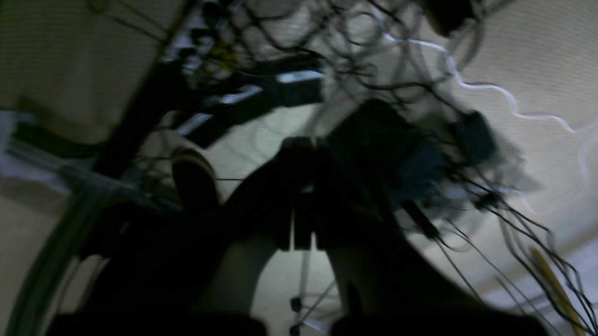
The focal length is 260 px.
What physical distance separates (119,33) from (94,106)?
0.178ft

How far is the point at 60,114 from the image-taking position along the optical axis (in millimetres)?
176

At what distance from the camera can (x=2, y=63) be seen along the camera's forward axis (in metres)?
0.155

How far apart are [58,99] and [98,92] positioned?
0.088 feet

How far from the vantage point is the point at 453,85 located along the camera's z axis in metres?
0.182

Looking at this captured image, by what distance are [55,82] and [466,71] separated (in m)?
0.265

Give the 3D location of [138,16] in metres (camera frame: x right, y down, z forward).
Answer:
(-0.088, -0.084, 0.147)

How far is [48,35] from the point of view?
0.149m

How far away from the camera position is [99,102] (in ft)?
0.568

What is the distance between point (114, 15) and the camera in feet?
0.477

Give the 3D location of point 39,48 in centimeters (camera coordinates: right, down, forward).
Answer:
(-14.8, -6.9, 15.2)

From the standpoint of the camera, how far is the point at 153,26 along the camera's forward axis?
0.150m

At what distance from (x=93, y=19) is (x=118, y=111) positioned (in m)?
0.055

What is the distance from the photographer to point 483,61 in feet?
0.569

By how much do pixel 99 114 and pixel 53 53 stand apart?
41 mm

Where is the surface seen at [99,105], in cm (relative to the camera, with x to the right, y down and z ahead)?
(-13.1, -4.1, 17.4)

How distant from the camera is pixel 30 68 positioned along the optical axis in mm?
158
